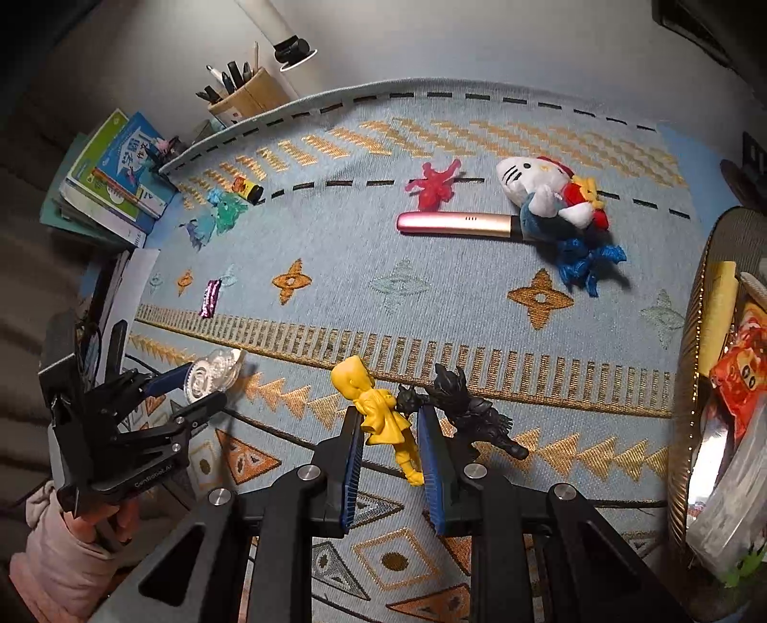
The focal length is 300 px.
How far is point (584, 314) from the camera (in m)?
0.162
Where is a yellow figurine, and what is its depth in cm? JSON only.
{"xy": [378, 414], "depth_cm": 11.3}
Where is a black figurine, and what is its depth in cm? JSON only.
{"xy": [471, 412], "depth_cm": 11.7}
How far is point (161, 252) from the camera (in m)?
0.374
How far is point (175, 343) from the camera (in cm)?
29.7
